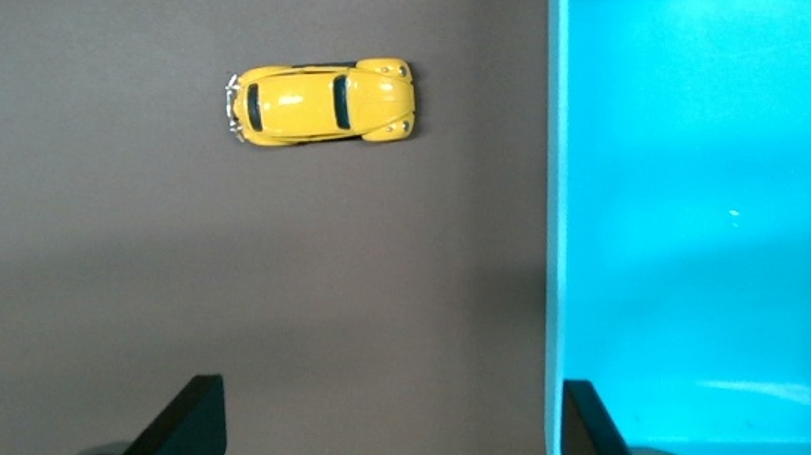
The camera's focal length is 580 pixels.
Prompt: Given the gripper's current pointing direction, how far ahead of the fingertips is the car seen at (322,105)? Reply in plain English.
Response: Roughly 166 mm.

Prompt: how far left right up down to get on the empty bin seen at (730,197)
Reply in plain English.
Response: 190 mm right and 30 mm up should do it.

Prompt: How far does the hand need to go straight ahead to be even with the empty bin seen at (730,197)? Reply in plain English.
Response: Close to 184 mm.

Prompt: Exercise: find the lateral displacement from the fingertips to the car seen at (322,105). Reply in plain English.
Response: Close to 51 mm left.

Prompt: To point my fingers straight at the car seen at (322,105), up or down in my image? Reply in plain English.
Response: It has to go up to point at the car seen at (322,105).

